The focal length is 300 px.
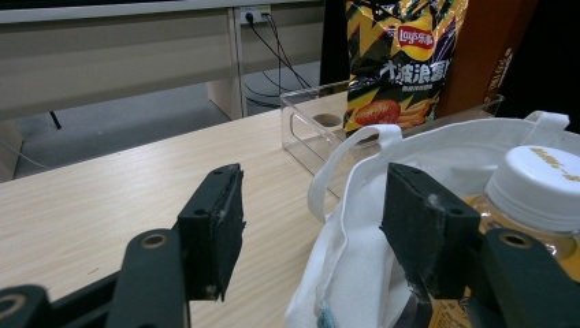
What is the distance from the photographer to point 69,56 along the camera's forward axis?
1174 millimetres

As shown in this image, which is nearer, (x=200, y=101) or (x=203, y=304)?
(x=203, y=304)

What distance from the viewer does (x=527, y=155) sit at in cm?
11.0

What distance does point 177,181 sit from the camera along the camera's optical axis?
0.363m

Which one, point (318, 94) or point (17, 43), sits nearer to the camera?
point (318, 94)

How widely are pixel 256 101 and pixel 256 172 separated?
176.0cm

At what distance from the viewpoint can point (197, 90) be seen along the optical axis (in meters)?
2.249

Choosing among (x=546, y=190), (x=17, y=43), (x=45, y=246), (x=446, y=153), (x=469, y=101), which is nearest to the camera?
(x=546, y=190)

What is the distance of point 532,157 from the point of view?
0.108 metres

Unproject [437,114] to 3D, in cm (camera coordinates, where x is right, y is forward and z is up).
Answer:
(20.4, 41.1, 7.0)

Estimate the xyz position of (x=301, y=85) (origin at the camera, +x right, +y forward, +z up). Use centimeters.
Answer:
(7.7, 196.7, 52.4)

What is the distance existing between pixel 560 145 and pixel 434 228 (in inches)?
11.13

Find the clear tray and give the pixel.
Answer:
[305,119]

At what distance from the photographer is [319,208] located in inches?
9.79

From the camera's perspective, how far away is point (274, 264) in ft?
0.870

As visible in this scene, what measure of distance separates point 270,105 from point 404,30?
170.9cm

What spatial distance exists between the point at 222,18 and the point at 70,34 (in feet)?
2.064

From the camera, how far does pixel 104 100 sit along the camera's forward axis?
131.5 centimetres
